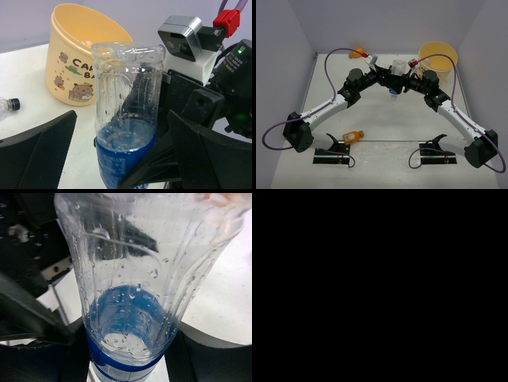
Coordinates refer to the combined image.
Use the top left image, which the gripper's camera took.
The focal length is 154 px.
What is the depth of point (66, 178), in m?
0.375
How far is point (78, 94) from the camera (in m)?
0.462
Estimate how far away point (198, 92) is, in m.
0.139
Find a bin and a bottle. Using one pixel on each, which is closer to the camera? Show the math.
Bin: at (59, 59), depth ~ 39.2 cm
Bottle: at (126, 90), depth ~ 14.5 cm
Depths: 14.5 < 39.2
Closer: bottle
